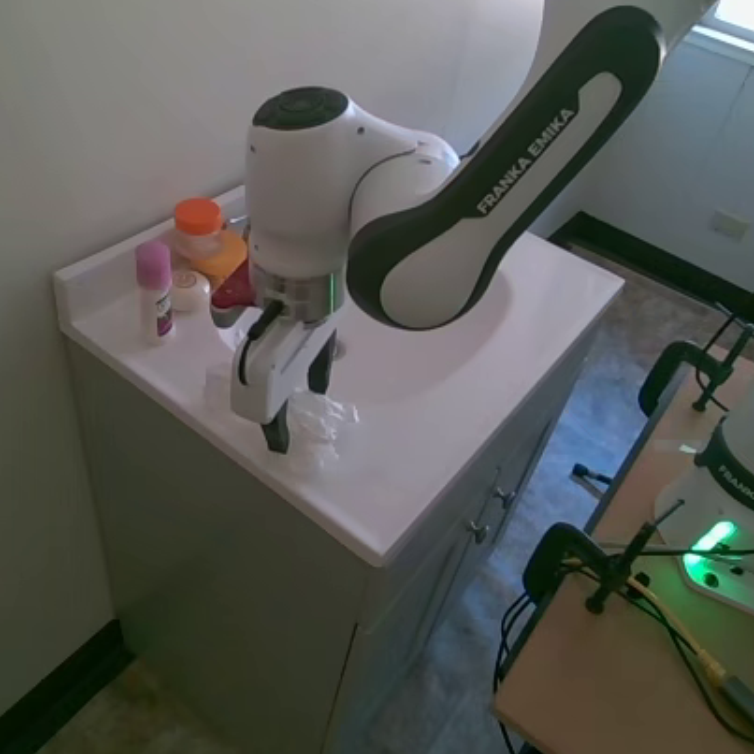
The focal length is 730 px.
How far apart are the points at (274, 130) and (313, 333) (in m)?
0.211
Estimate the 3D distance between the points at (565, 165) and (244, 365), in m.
0.288
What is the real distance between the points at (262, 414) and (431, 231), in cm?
23.6
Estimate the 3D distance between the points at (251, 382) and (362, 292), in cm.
14.5
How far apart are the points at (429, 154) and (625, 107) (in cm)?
15.5
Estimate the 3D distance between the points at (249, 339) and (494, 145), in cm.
24.7
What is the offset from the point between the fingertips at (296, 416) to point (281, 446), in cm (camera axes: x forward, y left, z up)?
-4.1, 1.2, -2.6
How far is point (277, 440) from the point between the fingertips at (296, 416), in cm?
5.3
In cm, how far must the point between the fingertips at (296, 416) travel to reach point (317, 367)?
5.6
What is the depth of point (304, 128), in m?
0.520
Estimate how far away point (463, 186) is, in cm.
47.3
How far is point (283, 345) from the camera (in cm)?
61.6
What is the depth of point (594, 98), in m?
0.446
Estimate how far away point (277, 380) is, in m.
0.631
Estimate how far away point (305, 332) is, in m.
0.667
